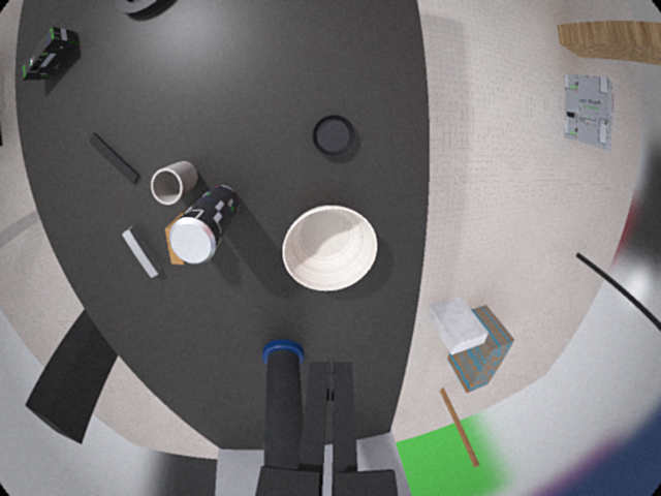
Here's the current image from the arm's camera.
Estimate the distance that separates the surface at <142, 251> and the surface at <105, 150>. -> 18 centimetres
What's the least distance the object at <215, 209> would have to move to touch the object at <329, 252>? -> 7 centimetres
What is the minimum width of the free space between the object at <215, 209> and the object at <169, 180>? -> 2 centimetres
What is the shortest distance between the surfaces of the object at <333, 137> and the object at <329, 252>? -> 7 centimetres
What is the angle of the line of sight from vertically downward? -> 29°
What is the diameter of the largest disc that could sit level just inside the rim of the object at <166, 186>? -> 4 centimetres
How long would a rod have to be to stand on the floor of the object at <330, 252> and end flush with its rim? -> 6 centimetres
